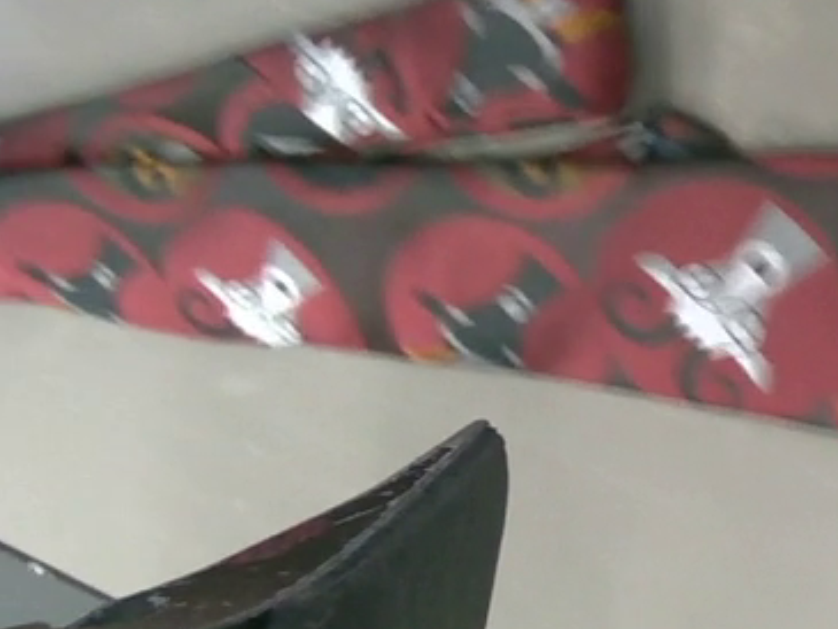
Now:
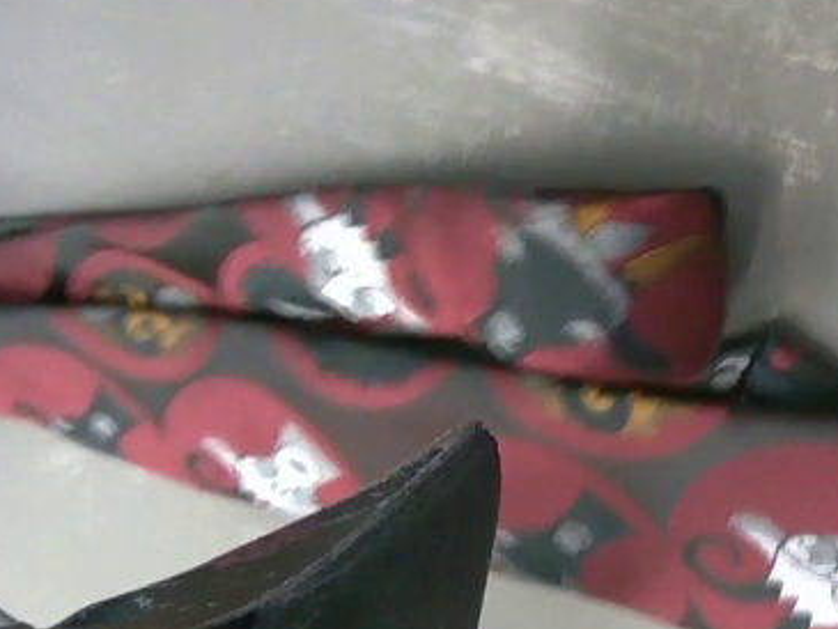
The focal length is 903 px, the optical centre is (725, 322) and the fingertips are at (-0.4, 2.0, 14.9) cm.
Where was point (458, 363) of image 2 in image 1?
[424, 167]
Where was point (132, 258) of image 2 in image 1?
[140, 120]
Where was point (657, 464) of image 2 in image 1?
[580, 221]
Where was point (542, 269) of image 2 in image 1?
[493, 39]
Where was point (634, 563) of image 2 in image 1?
[564, 324]
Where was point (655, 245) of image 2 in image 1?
[580, 15]
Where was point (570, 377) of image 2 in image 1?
[510, 156]
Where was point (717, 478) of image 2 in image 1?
[627, 227]
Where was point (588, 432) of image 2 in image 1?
[526, 200]
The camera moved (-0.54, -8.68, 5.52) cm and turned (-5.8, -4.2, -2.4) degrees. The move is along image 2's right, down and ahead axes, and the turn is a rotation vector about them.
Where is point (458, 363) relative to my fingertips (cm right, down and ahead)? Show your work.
In image 1: (424, 167)
Lens distortion: small
With the camera's turn undone = (424, 167) rotated by (5.8, 4.2, 2.4) degrees = (498, 64)
Parallax in y = 64 - 363 = -299 px
Pixels from centre = 64 - 322 = -258 px
Depth = (focal length * move down - pixels from centre * move ahead) / parallax = (903 * (-8.68) - (-258) * 5.52) / (-299) = (-7838.04 - (-1424.16)) / (-299) = -6413.88 / (-299) = 21.5 cm
Right of the camera = (x - centre x) * depth / focal length = (458 - 725) * 21.5 / 903 = -6.4 cm
Down from the camera = (y - centre y) * depth / focal length = (363 - 322) * 21.5 / 903 = 1.0 cm
From the fingertips = (right, down, depth) - fingertips = (-6.4, 1.0, 21.5) - (-0.4, 2.0, 14.9) = (-6.0, -1.0, 6.6) cm
Between the fingers? no
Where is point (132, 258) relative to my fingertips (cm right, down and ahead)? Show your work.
In image 1: (140, 120)
Lens distortion: small
With the camera's turn undone = (140, 120) rotated by (5.8, 4.2, 2.4) degrees = (225, 10)
Parallax in y = 10 - 258 = -248 px
Pixels from centre = 10 - 322 = -312 px
Depth = (focal length * move down - pixels from centre * move ahead) / parallax = (903 * (-8.68) - (-312) * 5.52) / (-248) = (-7838.04 - (-1722.24)) / (-248) = -6115.8 / (-248) = 24.7 cm
Right of the camera: about -16.5 cm
Down from the camera: about -1.8 cm
From the fingertips = (right, down, depth) - fingertips = (-16.5, -1.8, 24.7) - (-0.4, 2.0, 14.9) = (-16.1, -3.8, 9.8) cm
Between the fingers? no
